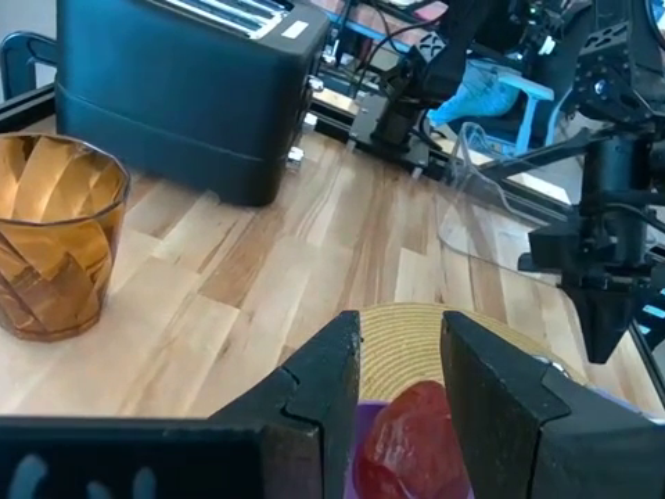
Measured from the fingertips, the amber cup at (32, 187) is 30 centimeters away.
